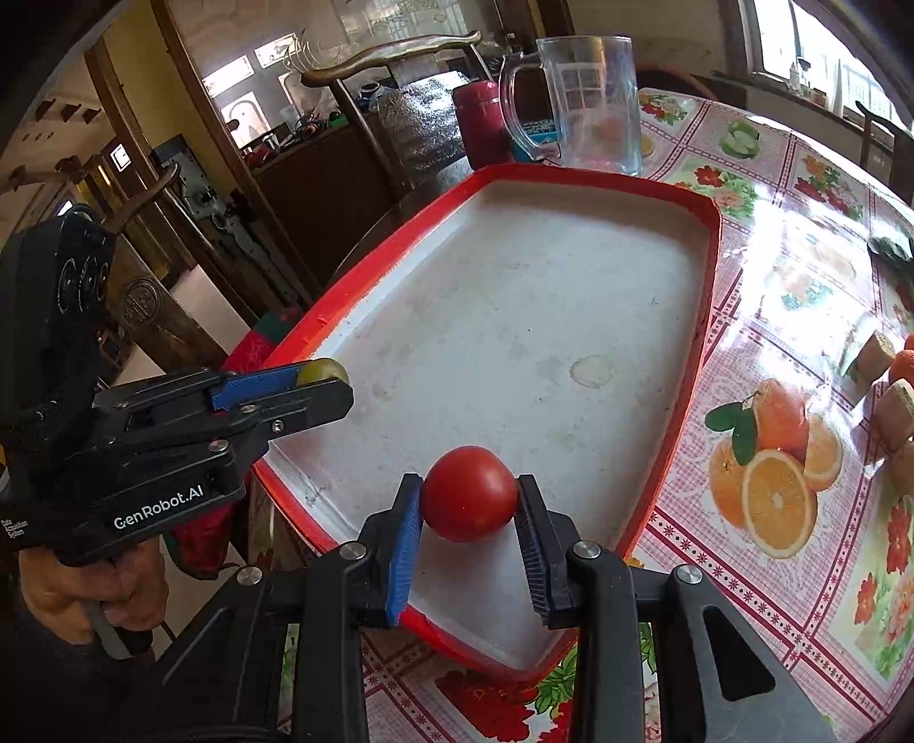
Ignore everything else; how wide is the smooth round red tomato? It measures about 3.1 centimeters.
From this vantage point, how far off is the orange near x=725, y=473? Maybe 11.6 centimeters.
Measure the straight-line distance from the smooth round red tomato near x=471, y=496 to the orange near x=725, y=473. Looks like 10.9 centimeters.
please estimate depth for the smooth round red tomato Roughly 10.3 centimeters.
